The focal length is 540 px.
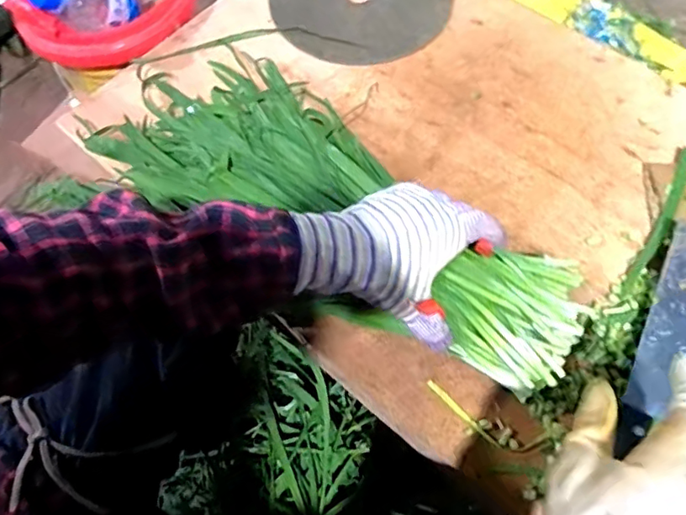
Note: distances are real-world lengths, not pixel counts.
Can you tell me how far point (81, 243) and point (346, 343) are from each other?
9.10 inches

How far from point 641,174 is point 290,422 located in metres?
0.461

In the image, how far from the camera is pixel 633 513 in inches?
10.28

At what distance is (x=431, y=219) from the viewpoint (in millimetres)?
383

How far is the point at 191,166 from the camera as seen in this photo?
471 mm

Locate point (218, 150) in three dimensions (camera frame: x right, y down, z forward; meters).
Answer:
(-0.109, -0.095, 0.479)

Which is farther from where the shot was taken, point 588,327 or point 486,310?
point 588,327

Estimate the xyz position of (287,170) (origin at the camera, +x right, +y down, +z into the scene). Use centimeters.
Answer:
(-4.8, -7.6, 47.3)

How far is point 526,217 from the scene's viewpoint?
50.6 centimetres

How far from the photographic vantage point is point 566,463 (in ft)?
0.970

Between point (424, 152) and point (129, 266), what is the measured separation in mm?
326

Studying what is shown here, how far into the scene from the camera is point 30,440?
1.356 feet

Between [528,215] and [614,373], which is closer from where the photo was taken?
[614,373]

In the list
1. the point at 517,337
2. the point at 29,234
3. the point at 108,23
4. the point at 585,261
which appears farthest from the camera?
the point at 108,23

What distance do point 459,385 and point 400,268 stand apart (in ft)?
0.439

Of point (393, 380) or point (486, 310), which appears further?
point (393, 380)

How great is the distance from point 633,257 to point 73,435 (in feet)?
1.602

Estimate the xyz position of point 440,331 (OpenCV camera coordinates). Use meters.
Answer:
(0.071, 0.053, 0.394)

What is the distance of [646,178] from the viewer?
51.2cm

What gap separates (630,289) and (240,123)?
14.98 inches

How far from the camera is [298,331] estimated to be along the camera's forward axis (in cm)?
47.2

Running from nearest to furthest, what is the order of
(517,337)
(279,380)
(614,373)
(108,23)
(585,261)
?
(517,337), (614,373), (585,261), (108,23), (279,380)

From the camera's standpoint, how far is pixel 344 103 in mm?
569
